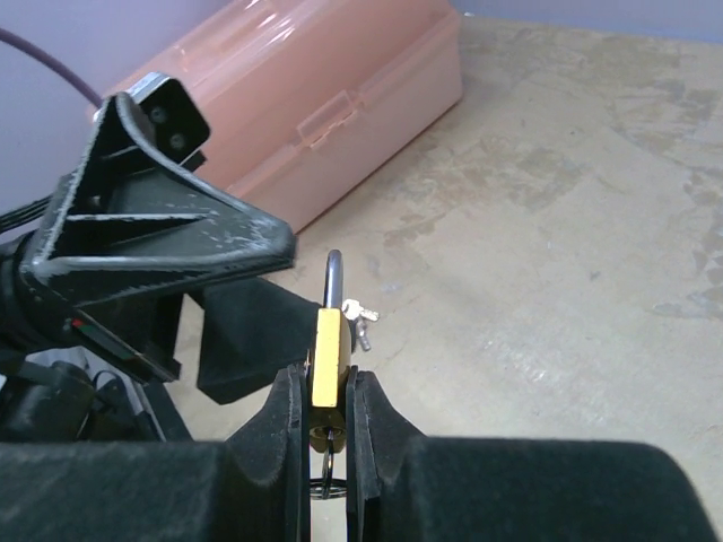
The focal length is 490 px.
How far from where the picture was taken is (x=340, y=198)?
61.7 centimetres

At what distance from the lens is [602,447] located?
0.035 m

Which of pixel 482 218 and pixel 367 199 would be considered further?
pixel 367 199

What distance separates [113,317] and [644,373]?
36.7 cm

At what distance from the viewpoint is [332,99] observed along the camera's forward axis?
0.527m

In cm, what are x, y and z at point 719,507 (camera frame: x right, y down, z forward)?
(22.1, 14.7, 30.9)

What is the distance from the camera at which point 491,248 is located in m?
0.496

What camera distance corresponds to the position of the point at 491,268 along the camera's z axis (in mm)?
482

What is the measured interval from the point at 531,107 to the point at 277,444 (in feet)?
2.016

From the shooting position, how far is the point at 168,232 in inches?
6.60

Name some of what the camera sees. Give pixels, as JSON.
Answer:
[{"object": "small ring", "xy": [327, 490]}]

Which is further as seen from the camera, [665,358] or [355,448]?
[665,358]

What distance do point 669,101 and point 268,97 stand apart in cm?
42.3

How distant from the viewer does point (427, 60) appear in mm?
577

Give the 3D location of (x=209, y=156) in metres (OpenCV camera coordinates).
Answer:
(-0.153, -0.115, 0.489)

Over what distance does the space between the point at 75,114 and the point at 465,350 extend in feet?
1.749

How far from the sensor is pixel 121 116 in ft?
0.650
